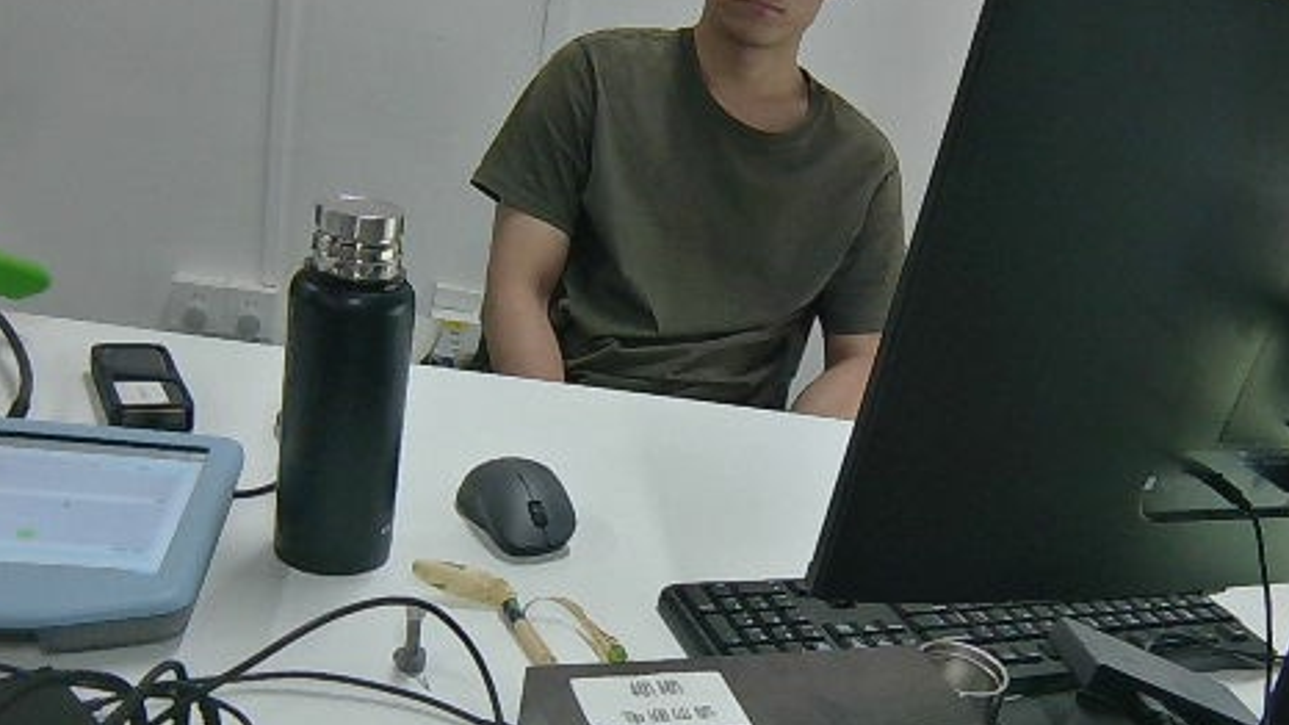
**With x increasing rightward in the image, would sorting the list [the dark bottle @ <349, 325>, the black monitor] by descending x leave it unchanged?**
No.

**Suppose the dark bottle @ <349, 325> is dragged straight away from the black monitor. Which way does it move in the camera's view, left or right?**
Left.

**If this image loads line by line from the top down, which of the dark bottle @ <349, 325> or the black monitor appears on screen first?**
The black monitor.

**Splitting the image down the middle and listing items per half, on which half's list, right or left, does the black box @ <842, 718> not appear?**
Left.

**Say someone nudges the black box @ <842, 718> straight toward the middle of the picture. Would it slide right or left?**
Left.

